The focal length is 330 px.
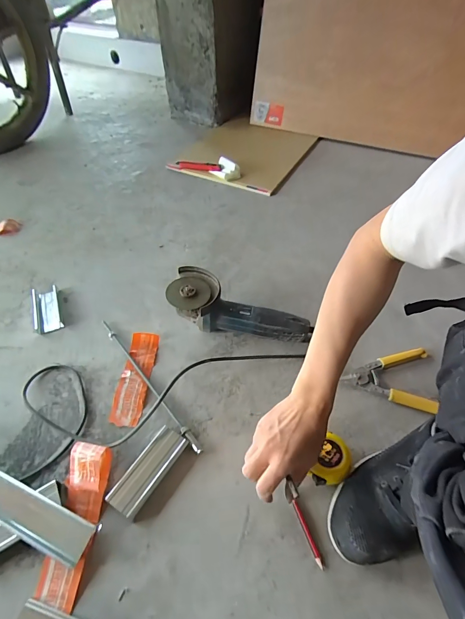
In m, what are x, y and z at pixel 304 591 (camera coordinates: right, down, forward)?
(0.091, 0.354, 0.411)

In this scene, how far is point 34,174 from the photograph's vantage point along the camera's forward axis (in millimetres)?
1027

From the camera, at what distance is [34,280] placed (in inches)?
29.39

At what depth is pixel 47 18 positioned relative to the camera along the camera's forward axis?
1.065 metres

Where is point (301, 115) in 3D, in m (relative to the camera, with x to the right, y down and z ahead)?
(0.252, -0.711, 1.201)

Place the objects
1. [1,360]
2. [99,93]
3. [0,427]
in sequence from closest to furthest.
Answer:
[0,427] → [1,360] → [99,93]

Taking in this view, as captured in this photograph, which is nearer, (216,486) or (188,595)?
(188,595)

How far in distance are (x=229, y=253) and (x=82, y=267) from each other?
1.155 feet

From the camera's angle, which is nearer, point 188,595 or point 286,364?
point 188,595

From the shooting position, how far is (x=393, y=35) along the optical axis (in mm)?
1075

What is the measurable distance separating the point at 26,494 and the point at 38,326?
1.050 feet

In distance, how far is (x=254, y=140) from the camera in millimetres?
1239

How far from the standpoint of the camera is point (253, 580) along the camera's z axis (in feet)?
1.373

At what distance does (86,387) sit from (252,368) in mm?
299

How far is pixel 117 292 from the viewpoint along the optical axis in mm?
733

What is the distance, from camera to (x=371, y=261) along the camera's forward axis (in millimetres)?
413

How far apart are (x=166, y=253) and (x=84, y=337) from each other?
0.948 feet

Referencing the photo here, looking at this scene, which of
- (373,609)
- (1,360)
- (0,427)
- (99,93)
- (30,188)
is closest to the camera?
(373,609)

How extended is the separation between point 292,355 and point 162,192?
2.183 ft

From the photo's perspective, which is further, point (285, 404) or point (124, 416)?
point (124, 416)

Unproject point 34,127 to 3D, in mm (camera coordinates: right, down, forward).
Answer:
(-720, -660, 1189)

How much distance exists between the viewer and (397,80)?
1093 millimetres

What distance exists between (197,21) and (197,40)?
0.047 meters
